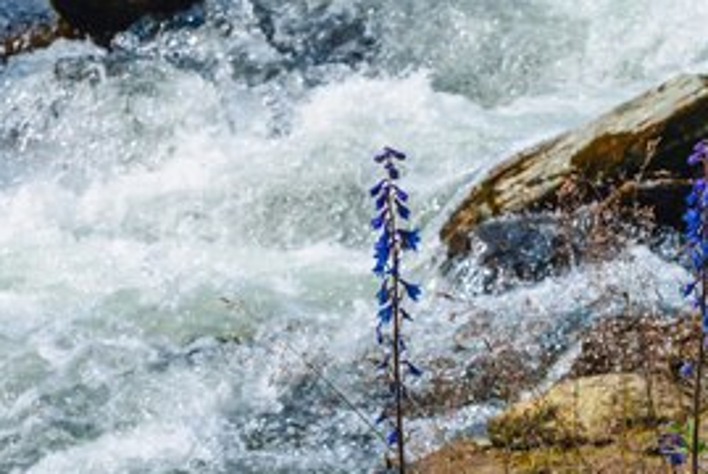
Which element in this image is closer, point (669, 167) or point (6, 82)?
point (669, 167)

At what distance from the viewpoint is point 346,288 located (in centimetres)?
794

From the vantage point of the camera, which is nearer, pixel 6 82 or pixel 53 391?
pixel 53 391

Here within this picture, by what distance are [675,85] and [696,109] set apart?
20 cm

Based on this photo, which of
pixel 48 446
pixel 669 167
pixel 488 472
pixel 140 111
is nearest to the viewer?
pixel 488 472

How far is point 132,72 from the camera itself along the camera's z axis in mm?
10219

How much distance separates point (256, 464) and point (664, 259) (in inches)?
83.3

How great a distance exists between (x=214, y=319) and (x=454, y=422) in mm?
1684

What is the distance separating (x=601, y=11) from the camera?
10.6 meters

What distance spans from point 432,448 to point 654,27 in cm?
513

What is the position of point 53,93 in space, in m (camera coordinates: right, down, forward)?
(-1.60, -0.77, 10.11)

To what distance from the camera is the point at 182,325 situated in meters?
7.51

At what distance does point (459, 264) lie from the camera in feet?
25.0

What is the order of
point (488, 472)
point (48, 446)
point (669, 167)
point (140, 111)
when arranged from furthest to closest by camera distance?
point (140, 111) > point (669, 167) > point (48, 446) > point (488, 472)

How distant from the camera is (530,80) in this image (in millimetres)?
10220

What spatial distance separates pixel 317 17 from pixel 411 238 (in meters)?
8.21

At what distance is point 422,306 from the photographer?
7.38 m

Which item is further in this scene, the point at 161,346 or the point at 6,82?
the point at 6,82

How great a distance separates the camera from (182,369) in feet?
23.1

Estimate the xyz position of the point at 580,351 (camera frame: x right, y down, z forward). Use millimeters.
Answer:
(768, 388, 6394)

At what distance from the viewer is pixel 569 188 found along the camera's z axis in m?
3.81

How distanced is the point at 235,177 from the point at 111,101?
1.19m

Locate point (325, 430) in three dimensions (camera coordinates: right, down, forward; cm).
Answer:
(-10, 67, 653)
